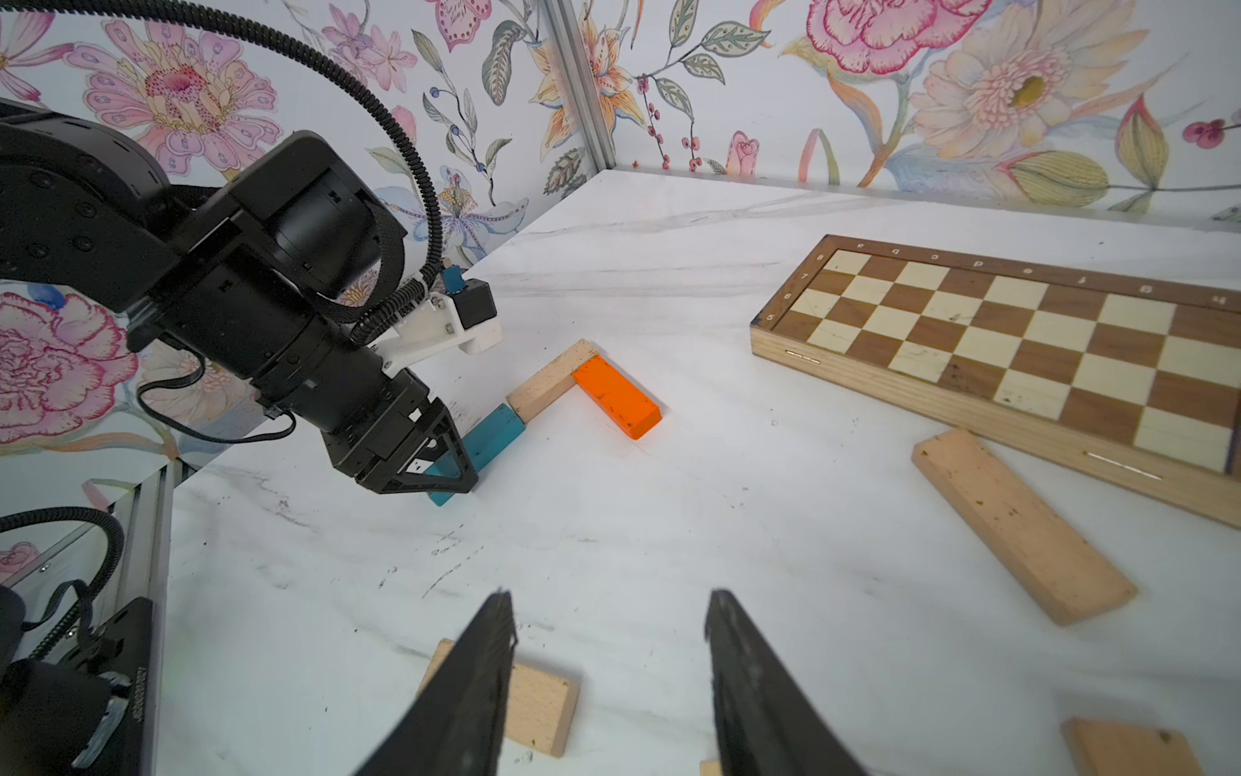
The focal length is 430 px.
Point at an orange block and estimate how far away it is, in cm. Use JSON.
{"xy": [627, 405], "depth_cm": 34.1}
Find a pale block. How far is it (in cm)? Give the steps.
Pixel: (1066, 575)
Opposite edges: (993, 553), (1043, 501)
Apparent span = √((1043 - 993)² + (553 - 501)²) = 72 px
Real span ≈ 3.4 cm
Distance = focal length · real span / apparent span = 430 · 3.4 / 72 = 20.3 cm
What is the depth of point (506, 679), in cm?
8.5
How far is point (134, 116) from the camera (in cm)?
43.8
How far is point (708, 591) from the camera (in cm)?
24.4
